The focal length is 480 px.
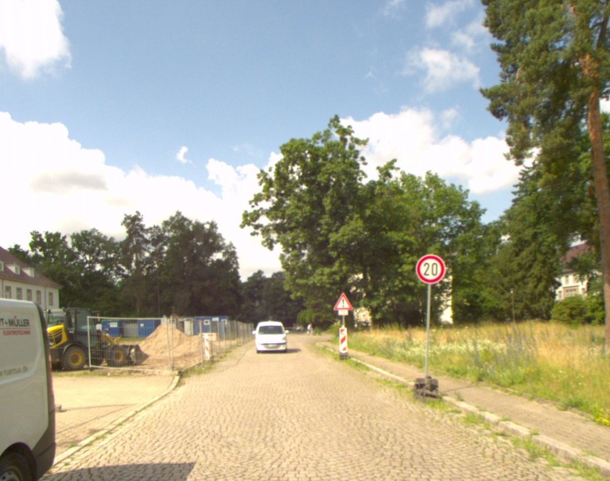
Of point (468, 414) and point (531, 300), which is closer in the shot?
point (468, 414)

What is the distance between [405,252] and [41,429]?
41.9 m

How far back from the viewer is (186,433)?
731cm

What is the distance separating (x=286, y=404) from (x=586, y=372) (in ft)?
22.0

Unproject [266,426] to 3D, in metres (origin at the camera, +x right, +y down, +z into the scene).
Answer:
(-0.64, 3.06, 7.53)

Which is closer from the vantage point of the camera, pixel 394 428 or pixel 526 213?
pixel 394 428

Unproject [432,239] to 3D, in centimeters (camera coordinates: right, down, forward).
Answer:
(1239, 13, 4879)

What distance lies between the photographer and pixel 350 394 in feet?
38.5

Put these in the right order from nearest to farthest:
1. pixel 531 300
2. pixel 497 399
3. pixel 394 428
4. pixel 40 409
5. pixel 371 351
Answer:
pixel 40 409
pixel 394 428
pixel 497 399
pixel 371 351
pixel 531 300

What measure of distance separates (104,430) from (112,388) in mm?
5567

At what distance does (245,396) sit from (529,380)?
628 centimetres

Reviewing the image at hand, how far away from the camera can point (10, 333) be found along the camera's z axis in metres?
3.86

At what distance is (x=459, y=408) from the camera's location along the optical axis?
28.7 ft

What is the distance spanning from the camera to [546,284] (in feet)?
231

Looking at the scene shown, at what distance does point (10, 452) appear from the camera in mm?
3401

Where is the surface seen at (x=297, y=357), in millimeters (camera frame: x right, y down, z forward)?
(-375, 6160, 24690)

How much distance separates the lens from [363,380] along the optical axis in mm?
14780

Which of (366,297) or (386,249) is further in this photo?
(386,249)

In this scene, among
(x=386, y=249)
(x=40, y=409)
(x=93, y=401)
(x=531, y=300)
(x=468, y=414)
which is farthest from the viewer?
(x=531, y=300)

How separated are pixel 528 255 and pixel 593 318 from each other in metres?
24.2

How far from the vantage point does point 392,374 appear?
50.1 ft

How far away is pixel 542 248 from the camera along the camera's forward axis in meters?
64.4

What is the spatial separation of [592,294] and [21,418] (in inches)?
2197
